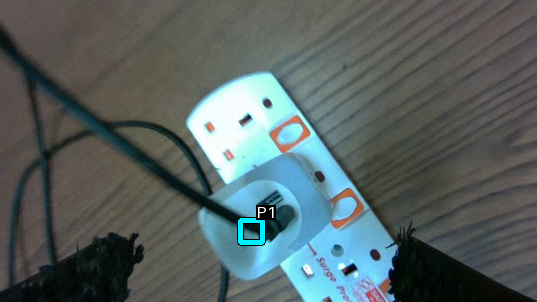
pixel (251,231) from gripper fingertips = 0.9 cm
